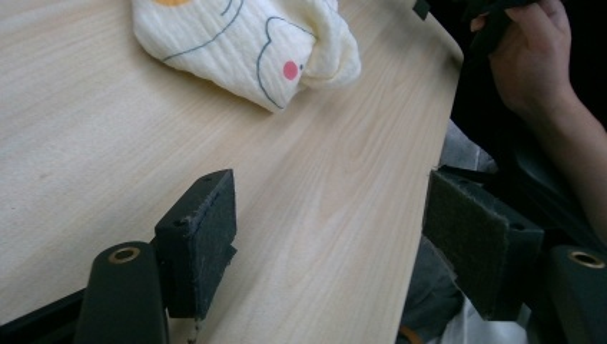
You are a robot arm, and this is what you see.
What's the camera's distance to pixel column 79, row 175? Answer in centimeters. 11.8 centimeters
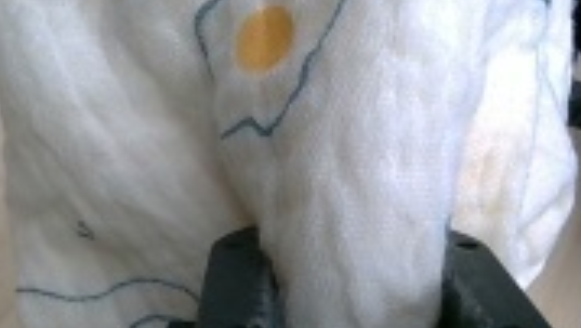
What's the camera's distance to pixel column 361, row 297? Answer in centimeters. 8.4 centimeters
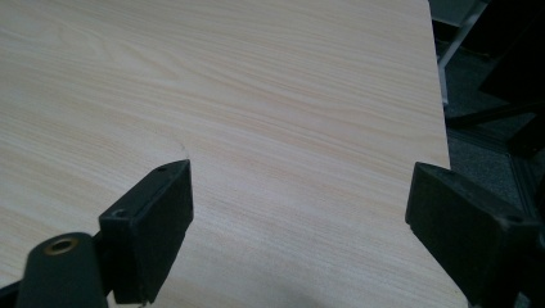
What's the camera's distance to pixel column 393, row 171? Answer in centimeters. 19.1 centimeters
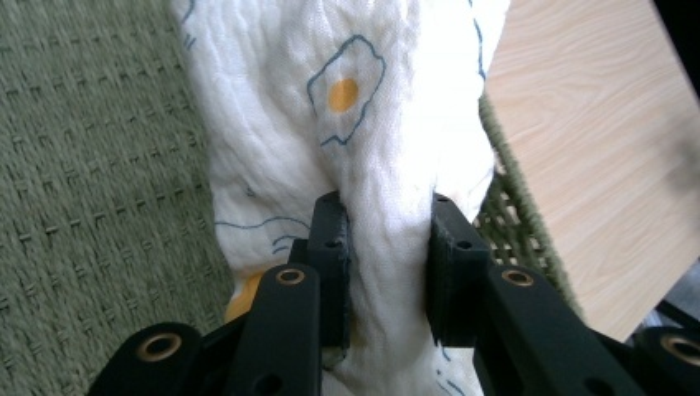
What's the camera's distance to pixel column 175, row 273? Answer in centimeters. 20.0 centimeters
